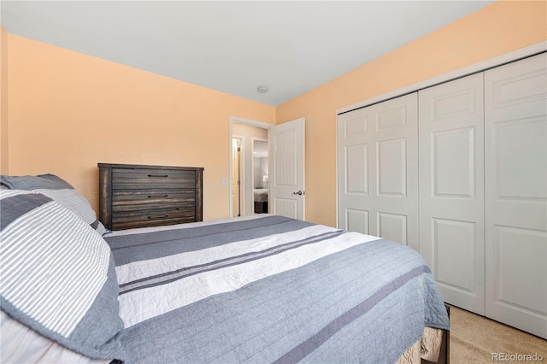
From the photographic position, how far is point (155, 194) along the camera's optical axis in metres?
2.32

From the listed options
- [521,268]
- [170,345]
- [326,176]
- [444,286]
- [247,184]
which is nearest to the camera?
[170,345]

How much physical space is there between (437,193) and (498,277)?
76 cm

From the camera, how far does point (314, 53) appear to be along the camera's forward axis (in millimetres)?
2309

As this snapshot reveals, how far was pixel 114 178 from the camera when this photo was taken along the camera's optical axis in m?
2.09

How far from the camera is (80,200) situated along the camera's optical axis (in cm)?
129

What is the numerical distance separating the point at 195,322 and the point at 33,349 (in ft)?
0.97

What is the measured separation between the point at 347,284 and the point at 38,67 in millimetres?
3251

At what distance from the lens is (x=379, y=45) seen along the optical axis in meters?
2.20

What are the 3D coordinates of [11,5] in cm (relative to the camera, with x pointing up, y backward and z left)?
(138, -166, 204)

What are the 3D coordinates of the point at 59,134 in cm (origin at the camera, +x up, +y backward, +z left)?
(48, -217, 218)

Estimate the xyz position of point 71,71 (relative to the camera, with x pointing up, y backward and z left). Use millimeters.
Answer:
(1158, -2225, 2115)

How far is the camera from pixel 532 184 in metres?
1.54

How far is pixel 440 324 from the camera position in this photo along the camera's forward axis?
44.1 inches

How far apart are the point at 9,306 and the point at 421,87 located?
110 inches

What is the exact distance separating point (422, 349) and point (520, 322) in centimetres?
117

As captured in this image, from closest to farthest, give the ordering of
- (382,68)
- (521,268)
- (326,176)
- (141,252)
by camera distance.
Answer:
(141,252), (521,268), (382,68), (326,176)

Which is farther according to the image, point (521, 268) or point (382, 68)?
point (382, 68)

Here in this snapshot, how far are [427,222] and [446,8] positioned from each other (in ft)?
6.04

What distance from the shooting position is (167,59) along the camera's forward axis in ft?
7.84

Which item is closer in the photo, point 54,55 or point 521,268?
point 521,268

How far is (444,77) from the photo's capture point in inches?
76.4

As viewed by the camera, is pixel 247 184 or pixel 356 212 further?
pixel 247 184
